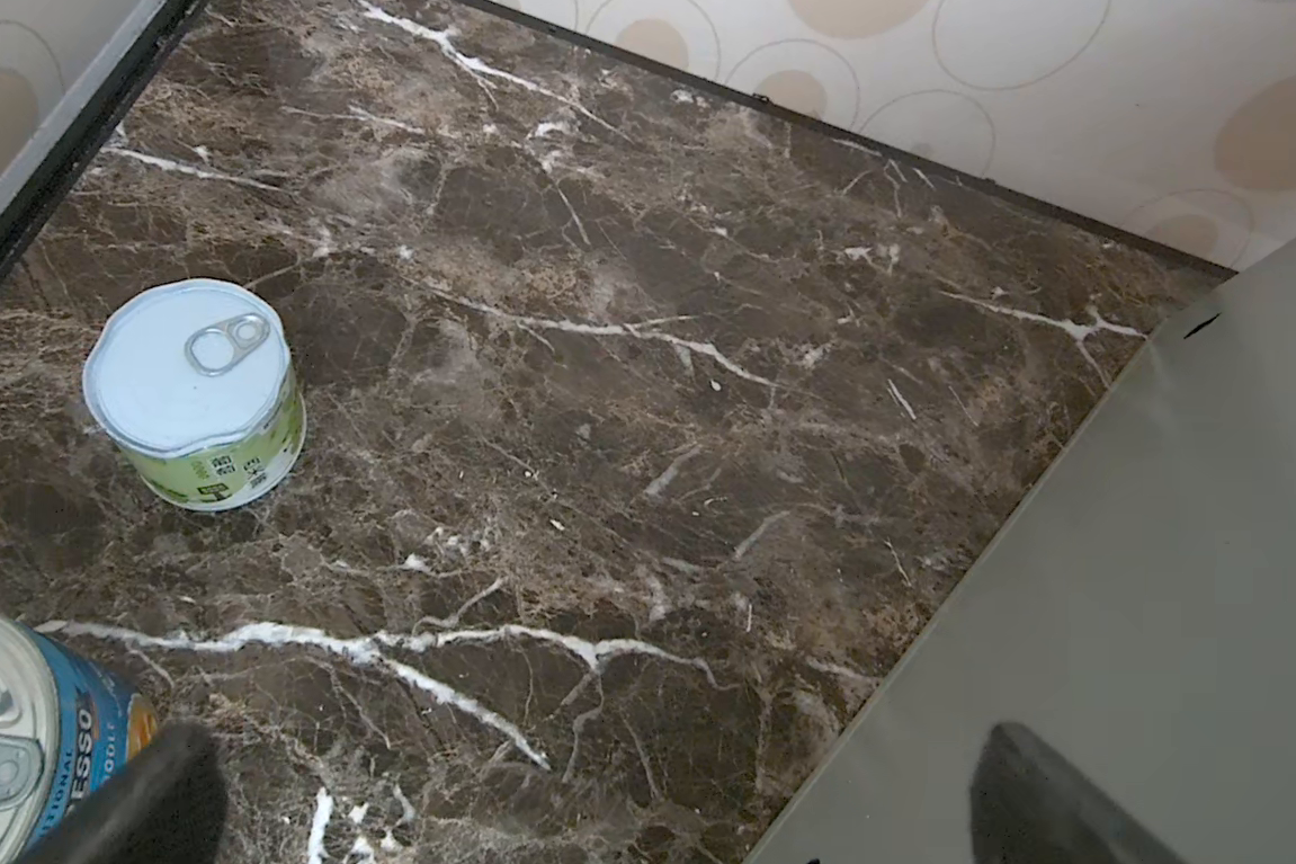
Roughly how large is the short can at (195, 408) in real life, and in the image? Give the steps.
Actual span: about 9.2 cm
Edge pixels: (163, 285), (222, 508)
Apparent span = sqrt((222 - 163)^2 + (508 - 285)^2) = 231 px
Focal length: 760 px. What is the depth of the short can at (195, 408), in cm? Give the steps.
Distance = focal length * actual span / apparent span = 760 * 9.2 / 231 = 30.3 cm
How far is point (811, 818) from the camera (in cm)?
31.0
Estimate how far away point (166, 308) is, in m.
0.314
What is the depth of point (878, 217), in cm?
52.3
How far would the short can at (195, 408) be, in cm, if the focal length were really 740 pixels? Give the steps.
Distance = focal length * actual span / apparent span = 740 * 9.2 / 231 = 29.5 cm
